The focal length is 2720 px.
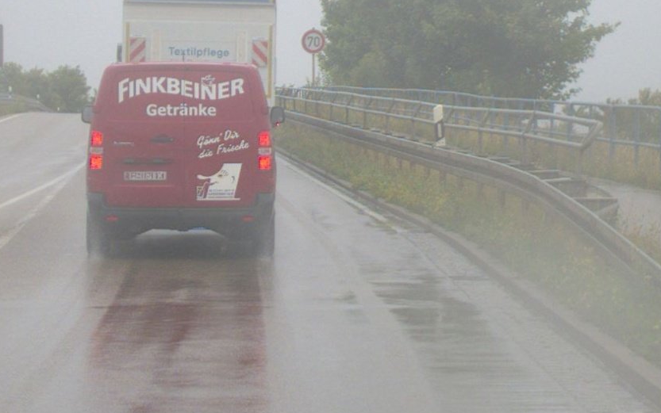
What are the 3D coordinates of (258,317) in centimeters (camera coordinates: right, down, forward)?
(-68, 104, 2559)

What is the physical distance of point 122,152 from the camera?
25.5m

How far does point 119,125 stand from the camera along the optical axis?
25.6 metres

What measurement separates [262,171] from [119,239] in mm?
1488

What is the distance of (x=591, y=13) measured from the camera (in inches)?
2967

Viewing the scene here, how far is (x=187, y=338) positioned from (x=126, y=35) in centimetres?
1952

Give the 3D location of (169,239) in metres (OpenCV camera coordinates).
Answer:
(-1.54, 0.31, 25.98)

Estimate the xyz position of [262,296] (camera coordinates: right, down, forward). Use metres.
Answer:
(-0.65, 0.84, 25.64)

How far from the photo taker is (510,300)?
22.6m

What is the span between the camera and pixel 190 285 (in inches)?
1007

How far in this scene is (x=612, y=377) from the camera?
16.3m

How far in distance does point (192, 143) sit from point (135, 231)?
980 millimetres

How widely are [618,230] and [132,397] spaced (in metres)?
5.59

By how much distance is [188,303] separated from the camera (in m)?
25.6

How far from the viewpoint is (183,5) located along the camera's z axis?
146 feet

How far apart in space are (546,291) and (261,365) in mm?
4366

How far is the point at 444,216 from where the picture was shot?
33835mm

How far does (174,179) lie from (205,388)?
1.98 meters
